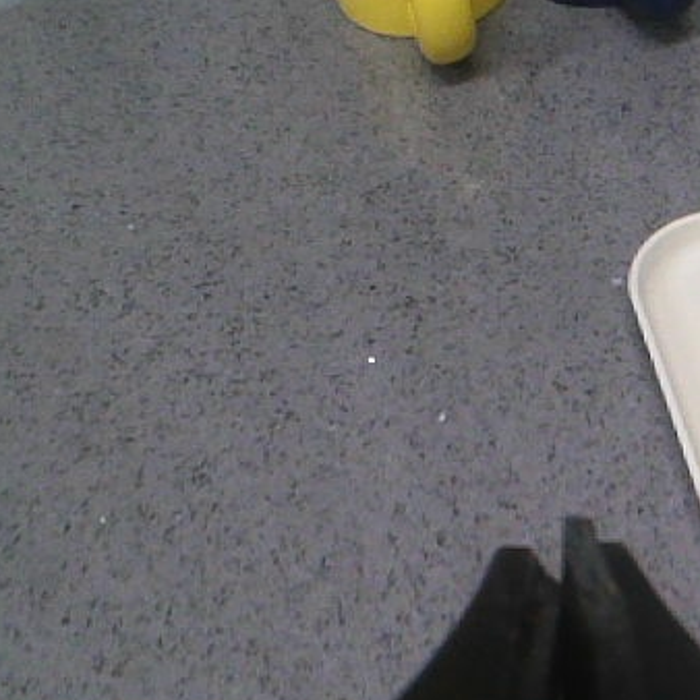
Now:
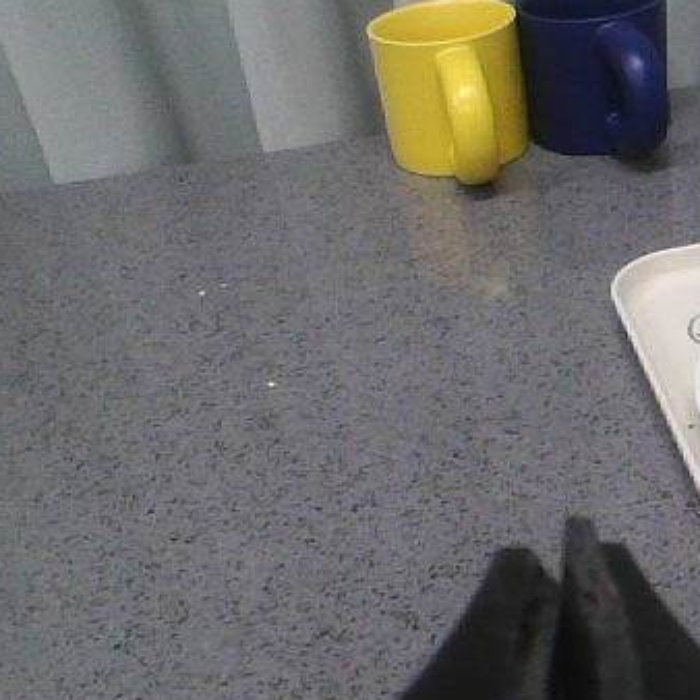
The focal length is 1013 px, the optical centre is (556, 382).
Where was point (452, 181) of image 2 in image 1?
[413, 48]
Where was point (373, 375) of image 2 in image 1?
[330, 403]
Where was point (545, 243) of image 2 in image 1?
[539, 170]
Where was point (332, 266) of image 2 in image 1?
[267, 198]
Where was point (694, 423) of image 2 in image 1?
out of view
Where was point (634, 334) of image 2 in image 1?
[660, 364]
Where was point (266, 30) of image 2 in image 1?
out of view
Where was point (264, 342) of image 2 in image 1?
[187, 335]
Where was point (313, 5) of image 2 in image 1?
out of view
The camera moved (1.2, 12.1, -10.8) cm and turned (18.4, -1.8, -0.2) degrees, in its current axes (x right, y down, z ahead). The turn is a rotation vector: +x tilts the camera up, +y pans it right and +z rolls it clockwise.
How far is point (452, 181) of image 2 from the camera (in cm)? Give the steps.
Same point in image 1: (413, 48)
Lens distortion: small
With the camera's turn undone = (413, 48) rotated by (-18.4, 1.8, 0.2) degrees = (452, 385)
Shift in y = 385 − 181 = 204 px
Pixels from centre = 385 − 382 = 3 px
Depth = (focal length × move down − pixels from centre × move ahead) / shift = (1013 × 12.1 − 3 × (-10.8)) / 204 = (12257.3 − (-32.4)) / 204 = 12289.7 / 204 = 60.2 cm
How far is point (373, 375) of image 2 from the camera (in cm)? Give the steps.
Same point in image 1: (330, 403)
Lens distortion: small
With the camera's turn undone = (330, 403) rotated by (-18.4, 1.8, 0.2) degrees = (350, 740)
Shift in y = 740 − 375 = 365 px
Pixels from centre = 740 − 382 = 358 px
Depth = (focal length × move down − pixels from centre × move ahead) / shift = (1013 × 12.1 − 358 × (-10.8)) / 365 = (12257.3 − (-3866.4)) / 365 = 16123.7 / 365 = 44.2 cm
